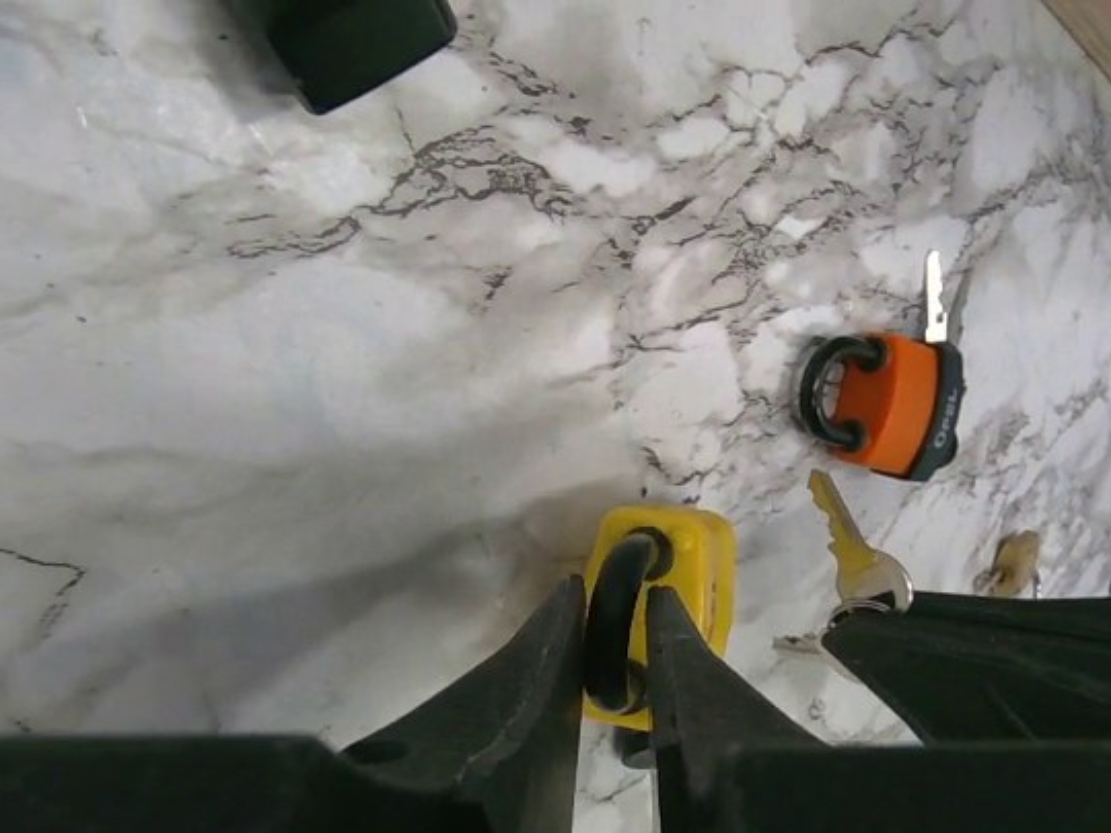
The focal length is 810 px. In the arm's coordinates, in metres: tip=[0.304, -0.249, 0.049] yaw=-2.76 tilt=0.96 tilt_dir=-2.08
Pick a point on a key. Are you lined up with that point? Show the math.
Key: at (873, 576)
Going straight down, the gripper lands at: (499, 557)
Error right in the picture ≈ 0.073 m
Error up in the picture ≈ -0.014 m
Picture right, in the arm's axes = (cos(yaw), sin(yaw)) = (cos(-2.76), sin(-2.76)) = (-0.928, -0.372)
Picture up, in the arm's axes = (-sin(yaw), cos(yaw)) = (0.372, -0.928)
Move = error right · picture right + error up · picture up = 0.073 · (-0.928, -0.372) + (-0.014) · (0.372, -0.928) = (-0.073, -0.014) m
New position = tip + move = (0.304, -0.249) + (-0.073, -0.014) = (0.231, -0.263) m
Length of the move = √((-0.073)² + (-0.014)²) = 0.074 m
Lined up (within 0.02 m)? 0.074 ≥ 0.02, so no
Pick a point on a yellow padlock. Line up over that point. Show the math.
Yellow padlock: at (698, 544)
Going straight down, the gripper lands at: (499, 557)
Error right in the picture ≈ 0.027 m
Error up in the picture ≈ 0.004 m
Picture right, in the arm's axes = (cos(yaw), sin(yaw)) = (cos(-2.76), sin(-2.76)) = (-0.928, -0.372)
Picture up, in the arm's axes = (-sin(yaw), cos(yaw)) = (0.372, -0.928)
Move = error right · picture right + error up · picture up = 0.027 · (-0.928, -0.372) + 0.004 · (0.372, -0.928) = (-0.024, -0.014) m
New position = tip + move = (0.304, -0.249) + (-0.024, -0.014) = (0.280, -0.263) m
Length of the move = √((-0.024)² + (-0.014)²) = 0.028 m
Lined up already (within 0.02 m)? 0.028 ≥ 0.02, so no
